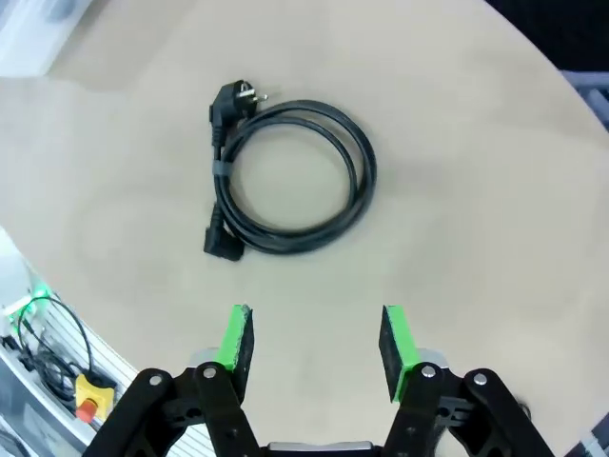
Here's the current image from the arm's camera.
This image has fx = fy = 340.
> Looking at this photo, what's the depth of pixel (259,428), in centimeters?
39.3
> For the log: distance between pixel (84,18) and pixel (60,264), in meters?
0.325
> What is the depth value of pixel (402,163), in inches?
12.2
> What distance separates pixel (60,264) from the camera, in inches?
15.0
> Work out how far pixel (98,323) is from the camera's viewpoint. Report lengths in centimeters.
39.1
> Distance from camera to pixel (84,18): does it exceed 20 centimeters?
yes
